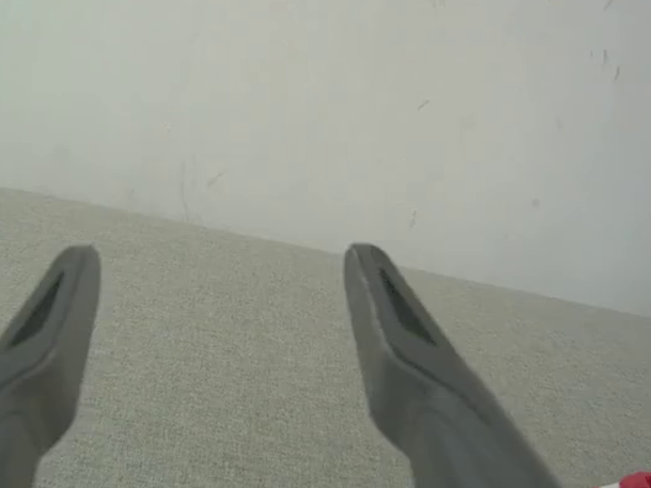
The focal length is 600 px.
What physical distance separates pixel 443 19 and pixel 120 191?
0.41 metres

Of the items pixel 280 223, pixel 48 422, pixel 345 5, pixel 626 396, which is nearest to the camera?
pixel 48 422

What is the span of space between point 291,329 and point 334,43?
356 millimetres

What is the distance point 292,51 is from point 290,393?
41.3 centimetres

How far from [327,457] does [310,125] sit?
436mm

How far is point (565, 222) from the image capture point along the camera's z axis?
28.74 inches

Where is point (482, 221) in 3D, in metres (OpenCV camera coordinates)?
(0.178, -0.027, 0.724)

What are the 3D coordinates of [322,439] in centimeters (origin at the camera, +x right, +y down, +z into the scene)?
(-0.2, 9.9, 31.4)

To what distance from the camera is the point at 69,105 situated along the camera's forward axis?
0.65 metres

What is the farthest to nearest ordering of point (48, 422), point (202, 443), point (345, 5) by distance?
point (345, 5) → point (202, 443) → point (48, 422)

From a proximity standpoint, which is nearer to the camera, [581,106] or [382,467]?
[382,467]

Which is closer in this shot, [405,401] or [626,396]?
[405,401]

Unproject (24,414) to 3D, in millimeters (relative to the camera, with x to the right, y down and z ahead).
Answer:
(-37, 21, 71)

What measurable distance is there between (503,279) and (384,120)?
0.807ft

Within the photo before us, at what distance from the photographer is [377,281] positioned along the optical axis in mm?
97

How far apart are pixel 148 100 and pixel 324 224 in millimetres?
248

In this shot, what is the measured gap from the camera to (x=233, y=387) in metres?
0.33

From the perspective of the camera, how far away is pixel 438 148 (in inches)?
27.01

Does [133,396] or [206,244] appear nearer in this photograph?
[133,396]

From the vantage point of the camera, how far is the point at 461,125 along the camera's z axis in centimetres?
67.6

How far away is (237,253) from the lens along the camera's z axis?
491 mm

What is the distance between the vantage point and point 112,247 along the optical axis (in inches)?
17.83

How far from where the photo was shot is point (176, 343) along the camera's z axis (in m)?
0.35
